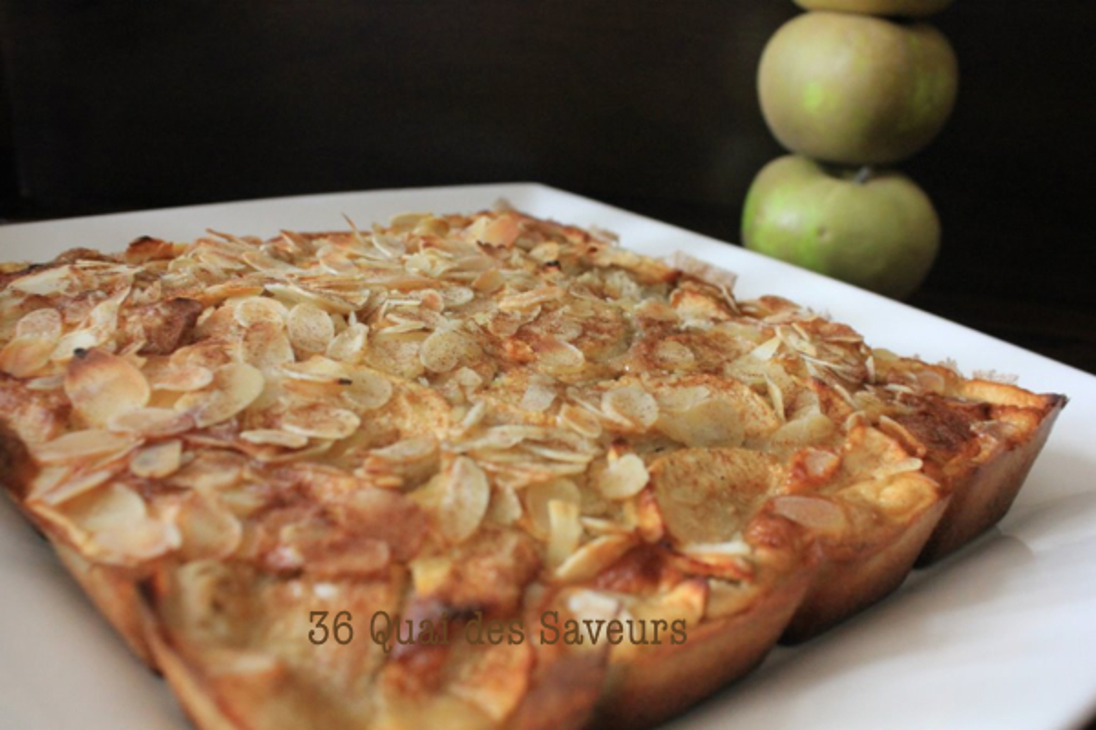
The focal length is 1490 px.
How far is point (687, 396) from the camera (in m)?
0.34
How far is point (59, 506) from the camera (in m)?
0.28
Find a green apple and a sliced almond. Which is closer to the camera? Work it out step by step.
Green apple: pixel (857, 86), depth: about 51.4 cm
Sliced almond: pixel (83, 446), depth: about 29.6 cm
Comparison: 29.6 < 51.4
Answer: sliced almond
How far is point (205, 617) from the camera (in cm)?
26.2
